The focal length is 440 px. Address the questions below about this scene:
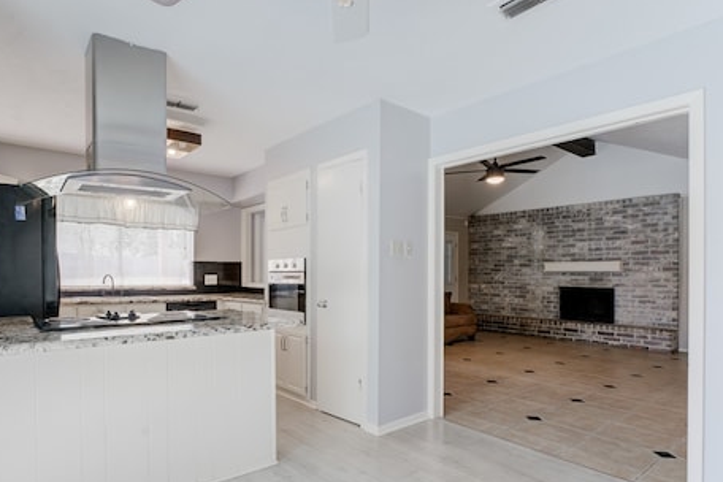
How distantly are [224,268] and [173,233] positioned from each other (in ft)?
2.89

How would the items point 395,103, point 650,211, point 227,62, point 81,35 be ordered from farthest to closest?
1. point 650,211
2. point 395,103
3. point 227,62
4. point 81,35

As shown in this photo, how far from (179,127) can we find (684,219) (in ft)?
24.1

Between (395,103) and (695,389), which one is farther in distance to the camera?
(395,103)

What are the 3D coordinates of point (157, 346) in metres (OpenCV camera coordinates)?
(-1.12, 0.58, 2.26)

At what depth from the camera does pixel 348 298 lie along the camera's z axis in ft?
12.0

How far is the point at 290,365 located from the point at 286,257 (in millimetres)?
1055

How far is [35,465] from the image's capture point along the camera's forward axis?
182 cm

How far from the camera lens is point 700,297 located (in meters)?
2.57

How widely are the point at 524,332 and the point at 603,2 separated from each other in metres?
7.33

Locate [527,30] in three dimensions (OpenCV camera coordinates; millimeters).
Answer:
(877, -1135, 2626)

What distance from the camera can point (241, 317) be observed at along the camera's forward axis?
2916 millimetres

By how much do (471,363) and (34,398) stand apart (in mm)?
5262

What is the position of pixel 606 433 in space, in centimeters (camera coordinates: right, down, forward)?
(186, 150, 359)

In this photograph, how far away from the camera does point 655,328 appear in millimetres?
7229

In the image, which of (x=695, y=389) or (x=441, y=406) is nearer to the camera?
(x=695, y=389)

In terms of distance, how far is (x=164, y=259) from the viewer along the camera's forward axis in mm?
5544

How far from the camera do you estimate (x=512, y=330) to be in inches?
355

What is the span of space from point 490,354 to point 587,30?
16.6ft

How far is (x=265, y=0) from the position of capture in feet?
7.15

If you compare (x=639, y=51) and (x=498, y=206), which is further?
(x=498, y=206)

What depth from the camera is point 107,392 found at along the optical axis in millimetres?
2057

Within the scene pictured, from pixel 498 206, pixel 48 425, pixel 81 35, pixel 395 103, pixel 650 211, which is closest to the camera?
pixel 48 425
